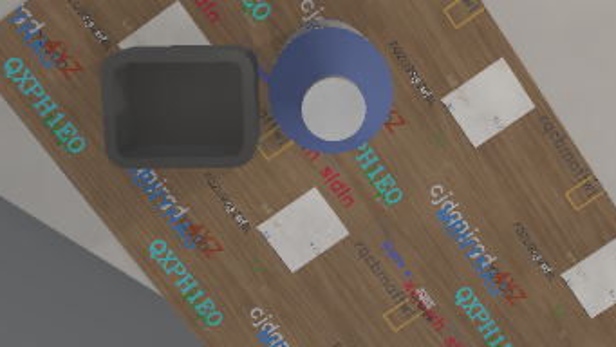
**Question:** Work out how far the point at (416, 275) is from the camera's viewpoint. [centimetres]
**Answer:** 59.4 centimetres

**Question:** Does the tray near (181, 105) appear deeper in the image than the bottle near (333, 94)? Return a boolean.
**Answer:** true

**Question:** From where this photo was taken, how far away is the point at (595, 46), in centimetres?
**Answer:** 55.3 centimetres

